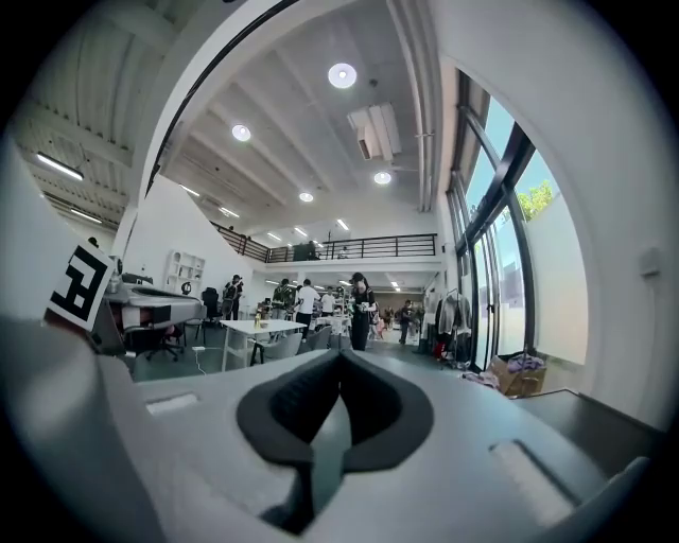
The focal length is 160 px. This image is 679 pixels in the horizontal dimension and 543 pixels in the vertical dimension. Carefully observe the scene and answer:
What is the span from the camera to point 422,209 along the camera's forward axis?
5.55 m

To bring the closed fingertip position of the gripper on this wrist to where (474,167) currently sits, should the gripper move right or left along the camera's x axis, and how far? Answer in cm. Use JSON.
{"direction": "right", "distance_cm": 249.5}

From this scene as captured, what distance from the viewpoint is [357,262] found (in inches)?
236.48

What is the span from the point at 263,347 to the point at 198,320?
2345 millimetres

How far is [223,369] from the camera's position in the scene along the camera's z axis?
5.158ft

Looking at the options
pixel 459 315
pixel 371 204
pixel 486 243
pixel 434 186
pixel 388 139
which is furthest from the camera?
pixel 371 204

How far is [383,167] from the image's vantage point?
4.84 meters

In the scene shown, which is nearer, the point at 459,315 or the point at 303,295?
the point at 459,315

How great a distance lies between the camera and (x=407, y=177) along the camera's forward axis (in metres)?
4.95

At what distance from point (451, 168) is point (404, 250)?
9.958 ft

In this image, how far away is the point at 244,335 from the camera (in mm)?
1485

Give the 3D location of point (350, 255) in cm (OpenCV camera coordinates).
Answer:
(38.0, -72.3, 637.3)

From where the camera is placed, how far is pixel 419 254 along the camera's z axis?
5291mm

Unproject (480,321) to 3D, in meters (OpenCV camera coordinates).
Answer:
(2.534, 0.890, 2.326)

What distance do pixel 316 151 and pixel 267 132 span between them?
1.71 metres

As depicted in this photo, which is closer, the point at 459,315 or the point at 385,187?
the point at 459,315

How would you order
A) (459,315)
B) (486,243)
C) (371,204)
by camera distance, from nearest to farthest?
(486,243)
(459,315)
(371,204)

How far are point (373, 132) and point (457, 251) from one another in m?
3.84

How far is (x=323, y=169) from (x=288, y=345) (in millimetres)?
6046

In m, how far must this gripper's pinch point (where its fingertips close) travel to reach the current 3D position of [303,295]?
4.50

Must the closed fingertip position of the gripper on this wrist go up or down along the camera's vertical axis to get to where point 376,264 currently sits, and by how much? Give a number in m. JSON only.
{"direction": "up", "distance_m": 0.361}

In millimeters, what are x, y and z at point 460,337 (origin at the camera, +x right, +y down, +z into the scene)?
(2331, 1260, 2578)

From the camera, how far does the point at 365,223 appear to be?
250.56 inches

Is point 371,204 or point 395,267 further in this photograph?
point 371,204

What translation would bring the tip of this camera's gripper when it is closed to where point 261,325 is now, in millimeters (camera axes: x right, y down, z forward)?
(-1016, 615, 1784)

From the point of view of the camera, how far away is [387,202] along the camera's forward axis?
6.05 meters

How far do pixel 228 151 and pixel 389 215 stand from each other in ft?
21.70
